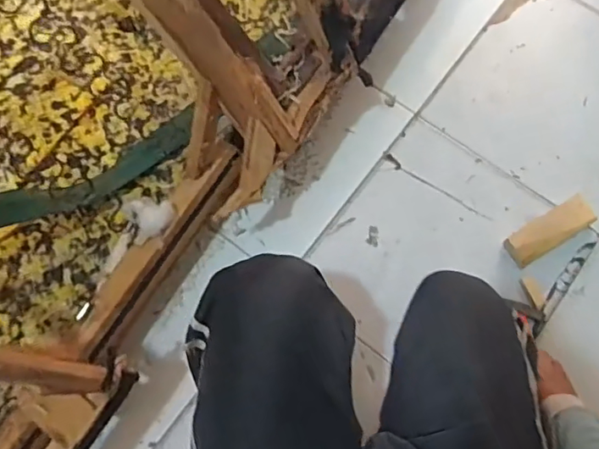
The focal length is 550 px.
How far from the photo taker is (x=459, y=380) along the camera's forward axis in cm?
58.8

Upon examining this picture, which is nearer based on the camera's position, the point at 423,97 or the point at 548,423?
the point at 548,423

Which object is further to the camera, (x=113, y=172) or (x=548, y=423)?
(x=113, y=172)

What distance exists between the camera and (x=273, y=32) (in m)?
0.878

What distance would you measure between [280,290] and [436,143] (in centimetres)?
52.5

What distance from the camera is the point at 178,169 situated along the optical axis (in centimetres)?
84.9

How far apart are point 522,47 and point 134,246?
2.528ft

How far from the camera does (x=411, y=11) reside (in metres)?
1.034

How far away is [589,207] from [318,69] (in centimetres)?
51.2

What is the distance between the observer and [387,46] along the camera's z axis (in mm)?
1046

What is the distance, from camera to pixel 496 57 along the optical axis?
99.1 cm

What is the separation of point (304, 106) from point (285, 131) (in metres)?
0.061

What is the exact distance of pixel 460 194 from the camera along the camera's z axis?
37.34 inches

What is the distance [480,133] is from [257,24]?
43.5 cm

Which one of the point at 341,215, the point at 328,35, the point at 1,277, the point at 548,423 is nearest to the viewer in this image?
the point at 548,423

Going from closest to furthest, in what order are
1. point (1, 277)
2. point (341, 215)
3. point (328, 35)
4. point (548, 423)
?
point (548, 423), point (328, 35), point (1, 277), point (341, 215)

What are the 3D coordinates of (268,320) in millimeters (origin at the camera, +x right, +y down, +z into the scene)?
(-29, 98, 567)

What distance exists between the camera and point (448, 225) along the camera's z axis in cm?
92.7

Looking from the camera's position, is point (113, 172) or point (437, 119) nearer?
point (113, 172)

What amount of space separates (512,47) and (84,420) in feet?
3.046

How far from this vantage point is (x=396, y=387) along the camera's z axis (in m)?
0.666

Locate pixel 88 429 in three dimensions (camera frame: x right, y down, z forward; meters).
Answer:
(-0.256, 0.253, 0.713)

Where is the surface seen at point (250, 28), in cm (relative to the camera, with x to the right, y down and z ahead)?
(-7.6, -31.6, 88.6)
